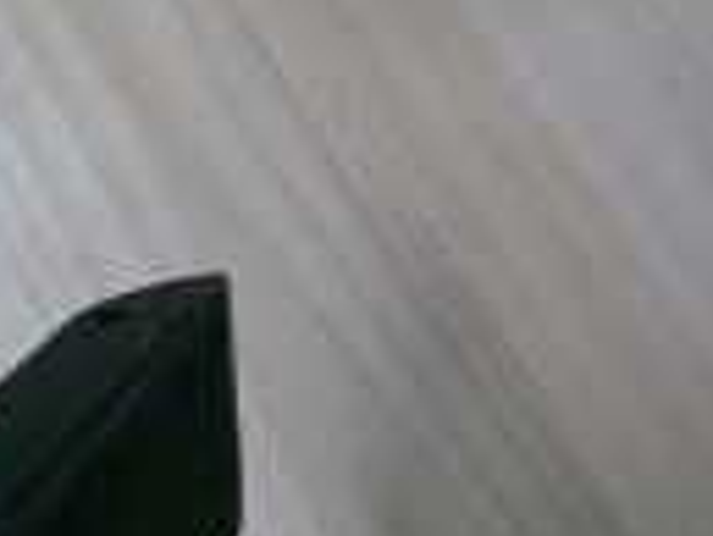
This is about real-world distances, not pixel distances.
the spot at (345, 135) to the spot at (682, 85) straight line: 40mm
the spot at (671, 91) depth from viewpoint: 137mm
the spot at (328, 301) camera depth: 141mm
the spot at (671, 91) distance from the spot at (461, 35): 26mm
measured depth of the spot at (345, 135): 144mm
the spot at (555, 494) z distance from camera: 131mm
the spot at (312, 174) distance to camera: 144mm
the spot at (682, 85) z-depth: 136mm
